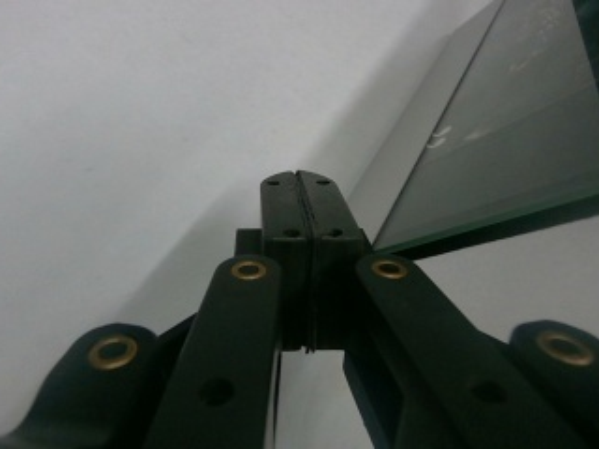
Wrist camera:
Figure out whether the point at [248, 247] or the point at [30, 42] is nearer the camera.
A: the point at [30, 42]
B: the point at [248, 247]
B
Figure out whether the point at [541, 309] or the point at [32, 146] is nearer the camera.
A: the point at [32, 146]
B: the point at [541, 309]
A
Figure out whether the point at [100, 229] or the point at [369, 360] is nearer the camera.
A: the point at [100, 229]
B: the point at [369, 360]
B
Report the depth value at the point at [510, 246].
A: 32.0 centimeters
B: 15.5 centimeters
B
